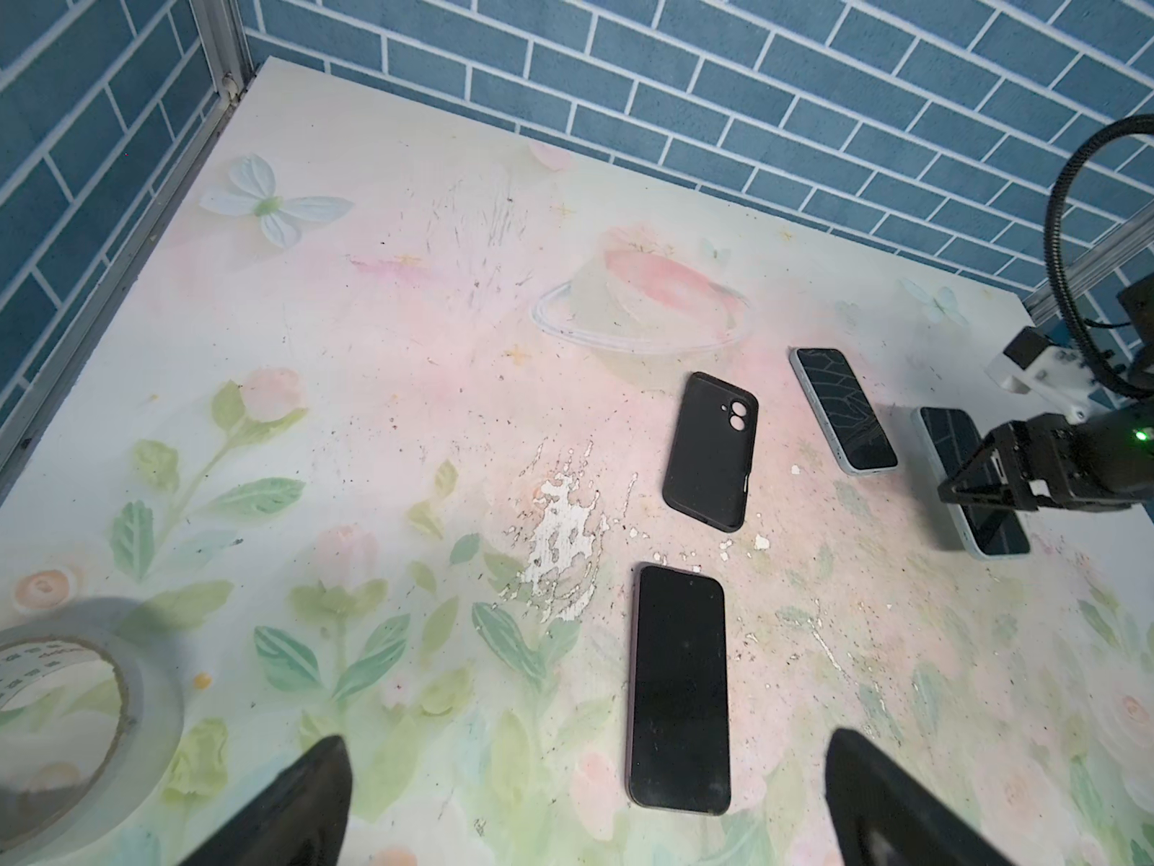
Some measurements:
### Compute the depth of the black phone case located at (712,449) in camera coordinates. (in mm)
448 millimeters or so.

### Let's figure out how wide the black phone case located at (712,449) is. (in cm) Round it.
Just about 8 centimeters.

